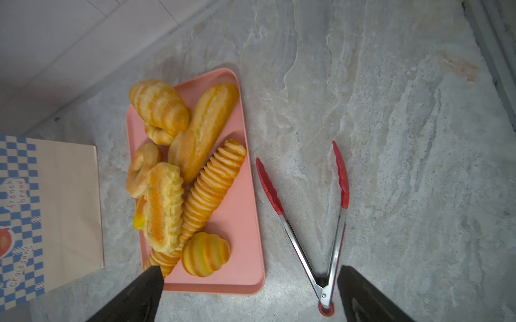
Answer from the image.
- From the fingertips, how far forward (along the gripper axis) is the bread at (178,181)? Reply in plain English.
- Measured along the approach axis, the fingertips are short of the bread at (178,181) by 7.6 in.
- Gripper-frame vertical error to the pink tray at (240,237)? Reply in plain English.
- The up/down move of the end effector in its own frame that lines it up with the pink tray at (240,237) is 6.3 in down.
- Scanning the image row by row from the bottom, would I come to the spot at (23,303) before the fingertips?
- Yes.
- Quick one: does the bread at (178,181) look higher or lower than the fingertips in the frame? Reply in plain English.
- The bread at (178,181) is higher in the frame.
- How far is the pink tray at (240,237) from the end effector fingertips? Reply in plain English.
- Measured at the fingertips, my distance to the pink tray at (240,237) is 9.6 in.
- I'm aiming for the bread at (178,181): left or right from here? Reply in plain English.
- To reach the bread at (178,181), the hand has to go left.
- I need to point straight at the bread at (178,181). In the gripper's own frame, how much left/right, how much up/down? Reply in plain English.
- The in-plane displacement from the gripper axis to the bread at (178,181) amounts to 4.7 in left and 2.3 in down.
